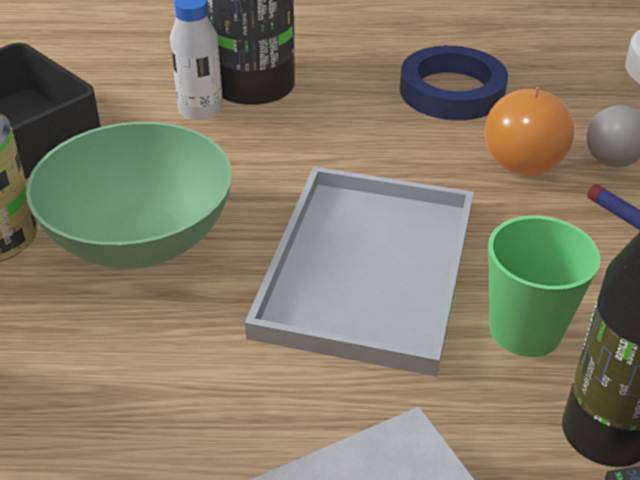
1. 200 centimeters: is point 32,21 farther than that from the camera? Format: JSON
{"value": false}
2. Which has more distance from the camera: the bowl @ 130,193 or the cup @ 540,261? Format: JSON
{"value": "bowl"}
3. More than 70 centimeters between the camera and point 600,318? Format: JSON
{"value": false}
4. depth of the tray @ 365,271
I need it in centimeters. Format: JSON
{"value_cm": 71.8}
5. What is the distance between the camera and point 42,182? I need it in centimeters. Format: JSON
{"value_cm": 73.1}
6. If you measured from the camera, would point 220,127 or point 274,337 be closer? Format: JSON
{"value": "point 274,337"}
